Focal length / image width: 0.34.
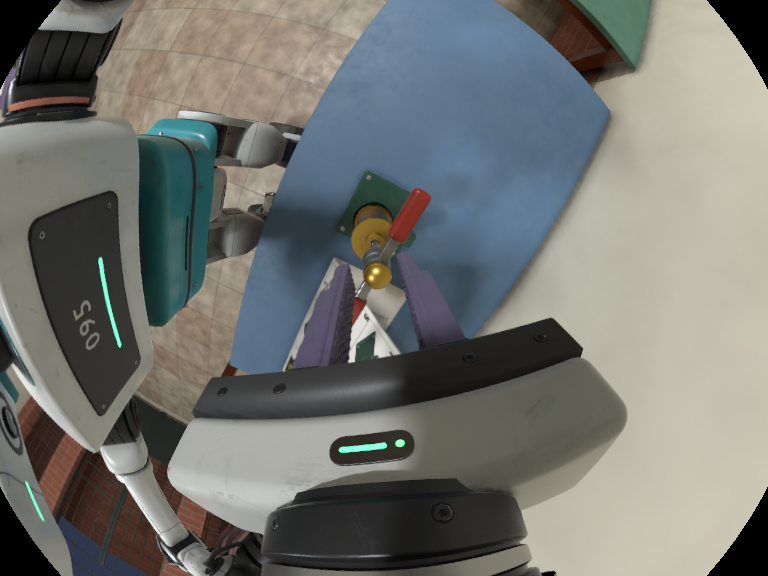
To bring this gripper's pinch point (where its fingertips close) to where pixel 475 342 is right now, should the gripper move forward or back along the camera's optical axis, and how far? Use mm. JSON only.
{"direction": "back", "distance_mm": 132}

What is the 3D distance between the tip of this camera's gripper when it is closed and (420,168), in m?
0.360

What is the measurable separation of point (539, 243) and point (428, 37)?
1.760ft

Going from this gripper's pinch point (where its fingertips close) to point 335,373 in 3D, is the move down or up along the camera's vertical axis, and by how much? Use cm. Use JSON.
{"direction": "down", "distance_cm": 3.9}

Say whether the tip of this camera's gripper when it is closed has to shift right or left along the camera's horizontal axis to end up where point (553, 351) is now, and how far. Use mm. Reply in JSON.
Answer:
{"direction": "right", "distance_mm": 56}

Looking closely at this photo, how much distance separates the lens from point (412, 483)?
38 mm

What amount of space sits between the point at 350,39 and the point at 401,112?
0.934m

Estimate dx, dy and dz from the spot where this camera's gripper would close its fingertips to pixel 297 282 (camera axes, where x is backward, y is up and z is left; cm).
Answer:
(-36.9, 0.0, 19.2)

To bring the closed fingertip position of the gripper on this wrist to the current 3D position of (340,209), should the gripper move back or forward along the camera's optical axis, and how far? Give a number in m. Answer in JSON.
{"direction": "forward", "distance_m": 0.300}

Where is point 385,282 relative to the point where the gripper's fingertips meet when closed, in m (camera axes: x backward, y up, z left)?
(-0.020, -0.008, -0.008)

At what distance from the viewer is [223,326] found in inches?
58.84

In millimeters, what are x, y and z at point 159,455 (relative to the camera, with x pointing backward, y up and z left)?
(-1570, -1734, 2324)

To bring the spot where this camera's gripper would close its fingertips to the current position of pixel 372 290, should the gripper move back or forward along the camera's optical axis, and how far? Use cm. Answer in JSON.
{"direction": "forward", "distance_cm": 38.6}

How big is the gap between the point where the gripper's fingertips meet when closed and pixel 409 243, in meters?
0.245

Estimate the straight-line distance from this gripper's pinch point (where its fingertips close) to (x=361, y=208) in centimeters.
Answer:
23.2

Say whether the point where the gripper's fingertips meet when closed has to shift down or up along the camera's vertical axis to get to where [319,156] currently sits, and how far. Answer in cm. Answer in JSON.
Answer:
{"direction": "up", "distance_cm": 24.4}

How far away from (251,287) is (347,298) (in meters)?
0.506

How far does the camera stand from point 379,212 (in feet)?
1.220

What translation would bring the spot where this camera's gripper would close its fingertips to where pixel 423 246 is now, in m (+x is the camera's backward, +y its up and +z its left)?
(-0.347, 0.077, -0.092)

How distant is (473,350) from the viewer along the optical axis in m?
0.073
